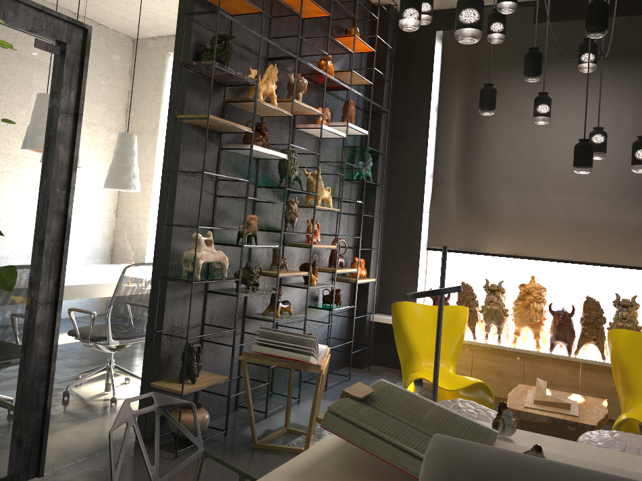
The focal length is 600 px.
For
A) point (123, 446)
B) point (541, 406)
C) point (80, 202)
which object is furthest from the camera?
point (541, 406)

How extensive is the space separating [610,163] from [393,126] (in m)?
2.25

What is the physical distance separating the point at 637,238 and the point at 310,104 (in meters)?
3.24

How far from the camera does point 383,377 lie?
1944 millimetres

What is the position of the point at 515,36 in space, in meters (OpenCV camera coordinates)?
(2.00, -2.10, 5.99)

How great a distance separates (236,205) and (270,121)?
2.59 ft

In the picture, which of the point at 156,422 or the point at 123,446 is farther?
the point at 156,422

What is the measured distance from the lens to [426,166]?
6410 mm

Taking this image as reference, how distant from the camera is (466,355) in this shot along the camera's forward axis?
5.58 metres

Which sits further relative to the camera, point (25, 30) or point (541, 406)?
point (541, 406)

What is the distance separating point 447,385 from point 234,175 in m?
2.21

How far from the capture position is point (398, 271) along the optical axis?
21.4 ft

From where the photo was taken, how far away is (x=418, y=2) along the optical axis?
10.4 feet

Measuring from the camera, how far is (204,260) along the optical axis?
12.6 feet

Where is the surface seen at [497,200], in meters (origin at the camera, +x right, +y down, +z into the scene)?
(1.79, -0.41, 6.04)

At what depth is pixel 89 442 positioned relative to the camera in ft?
11.5

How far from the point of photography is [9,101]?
2.85 m

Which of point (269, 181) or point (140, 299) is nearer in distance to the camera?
point (140, 299)

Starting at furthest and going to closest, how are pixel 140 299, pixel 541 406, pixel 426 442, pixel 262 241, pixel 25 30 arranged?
pixel 262 241 > pixel 541 406 > pixel 140 299 > pixel 25 30 > pixel 426 442

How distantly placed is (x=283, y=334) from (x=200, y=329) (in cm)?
66

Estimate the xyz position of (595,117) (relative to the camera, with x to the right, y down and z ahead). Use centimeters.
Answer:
(264, -118, 565)

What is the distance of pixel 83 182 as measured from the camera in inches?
128

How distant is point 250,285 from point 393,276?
2.71m
